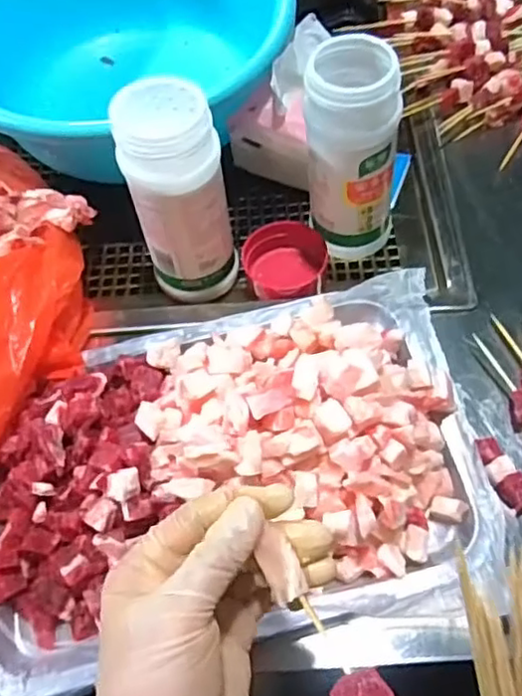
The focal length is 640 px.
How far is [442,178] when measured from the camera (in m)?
0.521

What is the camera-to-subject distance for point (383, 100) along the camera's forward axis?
0.390 meters

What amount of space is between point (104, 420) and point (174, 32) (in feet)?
1.480

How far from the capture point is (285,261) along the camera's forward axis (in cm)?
51.4

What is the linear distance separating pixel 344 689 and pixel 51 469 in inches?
8.18

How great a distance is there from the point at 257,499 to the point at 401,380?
15.9 cm

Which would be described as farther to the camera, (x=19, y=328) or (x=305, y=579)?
(x=19, y=328)

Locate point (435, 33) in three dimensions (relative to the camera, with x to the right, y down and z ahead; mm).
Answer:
(159, -288, 576)

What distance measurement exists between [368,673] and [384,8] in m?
0.606

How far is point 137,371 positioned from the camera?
42.4cm

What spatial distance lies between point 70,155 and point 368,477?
0.389 metres

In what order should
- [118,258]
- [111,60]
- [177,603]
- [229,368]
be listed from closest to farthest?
[177,603]
[229,368]
[118,258]
[111,60]

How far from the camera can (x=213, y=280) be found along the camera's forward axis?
486 mm

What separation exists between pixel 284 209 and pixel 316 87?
0.152 m

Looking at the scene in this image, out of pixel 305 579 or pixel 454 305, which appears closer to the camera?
pixel 305 579

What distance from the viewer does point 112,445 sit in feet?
1.245

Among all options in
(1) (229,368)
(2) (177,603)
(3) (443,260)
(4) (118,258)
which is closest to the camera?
(2) (177,603)

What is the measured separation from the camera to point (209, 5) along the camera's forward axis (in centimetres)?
63.0

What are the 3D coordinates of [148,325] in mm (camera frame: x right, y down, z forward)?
(-82, -16, 469)

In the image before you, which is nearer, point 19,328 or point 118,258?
point 19,328

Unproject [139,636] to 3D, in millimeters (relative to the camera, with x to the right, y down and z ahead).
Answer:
(-44, 105, 233)

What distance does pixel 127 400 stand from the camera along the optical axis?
41.3 centimetres

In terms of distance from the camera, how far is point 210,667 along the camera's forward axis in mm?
234
